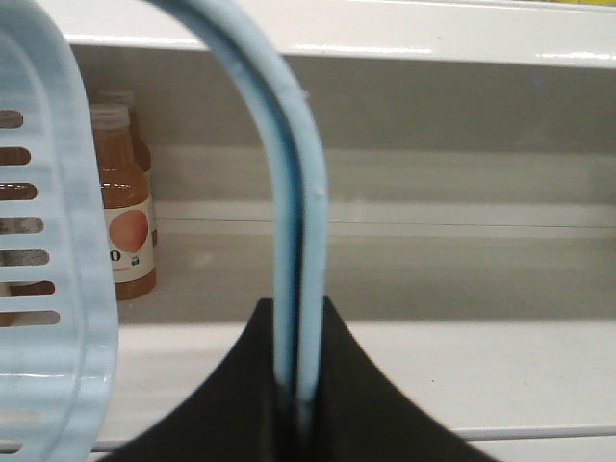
Operator: Estimate how far from the lens the basket handle seen at (297,221) is. (in cm) No need to be exact. Format: JSON
Robot: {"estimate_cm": 9}
Operator: Is it the case that the surface at (316,26) lies farther from the camera than the surface at (317,239)? Format: JSON
Robot: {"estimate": true}
Operator: Compute the norm of the vector from the surface at (316,26) to the basket handle seen at (297,221). (in cm) No need to be exact. Format: JSON
Robot: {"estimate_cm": 16}
Operator: Which object has the greater depth, the surface at (254,72) or the surface at (26,22)? Format: JSON
Robot: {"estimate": "surface at (26,22)"}
Operator: please estimate depth for the surface at (514,124)
(in cm) No need to be exact. Format: JSON
Robot: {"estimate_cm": 62}
